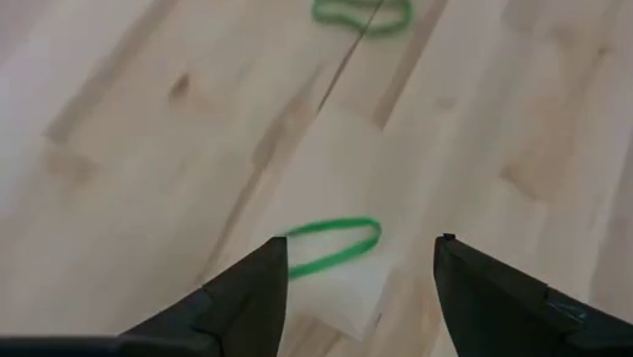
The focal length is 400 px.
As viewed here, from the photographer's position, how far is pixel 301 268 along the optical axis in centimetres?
23.7

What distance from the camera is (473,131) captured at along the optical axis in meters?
0.28

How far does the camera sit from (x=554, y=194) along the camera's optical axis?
279 mm

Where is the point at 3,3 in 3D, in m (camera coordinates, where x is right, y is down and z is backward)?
(-0.192, -0.107, -0.247)

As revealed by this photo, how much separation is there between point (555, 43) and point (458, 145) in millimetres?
133

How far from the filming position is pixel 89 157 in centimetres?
23.3

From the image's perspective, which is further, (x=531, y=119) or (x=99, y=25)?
(x=531, y=119)

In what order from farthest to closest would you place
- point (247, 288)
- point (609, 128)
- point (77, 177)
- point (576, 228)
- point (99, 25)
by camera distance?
point (609, 128)
point (576, 228)
point (99, 25)
point (77, 177)
point (247, 288)

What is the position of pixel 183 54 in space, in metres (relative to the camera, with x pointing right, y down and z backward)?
(-0.086, -0.080, -0.258)

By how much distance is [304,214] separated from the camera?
0.25m

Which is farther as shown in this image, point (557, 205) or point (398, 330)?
point (557, 205)

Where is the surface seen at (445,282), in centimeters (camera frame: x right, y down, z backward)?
(3.2, 2.6, -9.7)

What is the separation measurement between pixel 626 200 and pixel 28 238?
0.40 m

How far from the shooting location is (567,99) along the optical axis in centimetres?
30.2

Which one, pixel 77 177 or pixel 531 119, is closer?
pixel 77 177

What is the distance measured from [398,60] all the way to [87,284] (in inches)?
9.52

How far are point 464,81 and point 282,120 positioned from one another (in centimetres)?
14.0

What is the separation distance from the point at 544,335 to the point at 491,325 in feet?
0.05

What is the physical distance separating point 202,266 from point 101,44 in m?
0.15

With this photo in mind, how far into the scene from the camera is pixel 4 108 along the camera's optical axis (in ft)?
0.76

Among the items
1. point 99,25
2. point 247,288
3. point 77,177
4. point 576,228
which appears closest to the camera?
point 247,288

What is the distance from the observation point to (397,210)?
25.6 centimetres

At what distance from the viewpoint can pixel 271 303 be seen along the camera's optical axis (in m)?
0.09
